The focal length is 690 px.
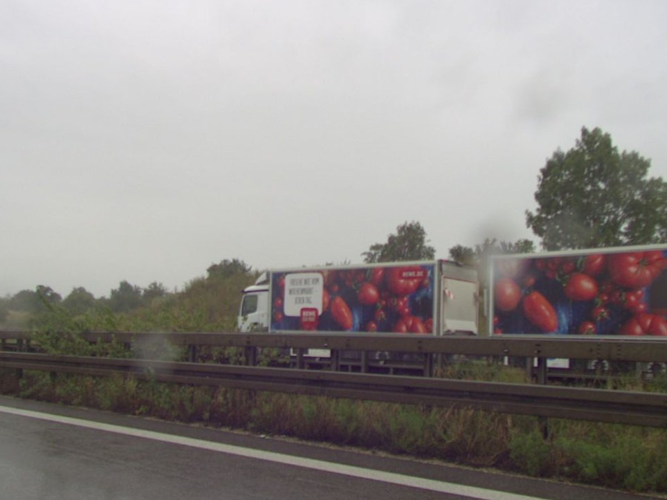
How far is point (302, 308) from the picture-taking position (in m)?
25.7

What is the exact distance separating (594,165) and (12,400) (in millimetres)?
49626

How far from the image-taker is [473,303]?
69.9 ft

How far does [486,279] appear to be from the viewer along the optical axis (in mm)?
21026

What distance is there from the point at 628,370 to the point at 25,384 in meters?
11.1

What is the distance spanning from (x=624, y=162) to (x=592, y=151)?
274cm

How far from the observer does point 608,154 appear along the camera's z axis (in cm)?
5231

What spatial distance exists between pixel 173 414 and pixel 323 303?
1552 centimetres

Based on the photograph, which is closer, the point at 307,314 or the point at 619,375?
the point at 619,375

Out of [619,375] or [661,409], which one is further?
[619,375]

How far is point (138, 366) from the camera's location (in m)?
10.4

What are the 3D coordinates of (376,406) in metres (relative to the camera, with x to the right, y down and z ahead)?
(0.51, 1.83, 8.19)

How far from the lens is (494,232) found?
20500mm

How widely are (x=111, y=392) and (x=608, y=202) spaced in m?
46.4

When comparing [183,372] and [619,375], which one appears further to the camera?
[183,372]

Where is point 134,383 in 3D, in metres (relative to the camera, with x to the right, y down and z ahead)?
(-3.08, 2.00, 10.34)

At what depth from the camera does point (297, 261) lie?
25144 mm

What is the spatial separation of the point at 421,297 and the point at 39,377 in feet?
41.8

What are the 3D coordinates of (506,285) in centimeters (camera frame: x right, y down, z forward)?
(519, 109, 2135)

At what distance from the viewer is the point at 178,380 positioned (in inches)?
386

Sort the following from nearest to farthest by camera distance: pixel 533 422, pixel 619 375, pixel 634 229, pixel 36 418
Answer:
pixel 533 422 → pixel 619 375 → pixel 36 418 → pixel 634 229

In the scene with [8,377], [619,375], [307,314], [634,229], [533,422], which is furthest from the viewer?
[634,229]

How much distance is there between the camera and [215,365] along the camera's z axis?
1132cm
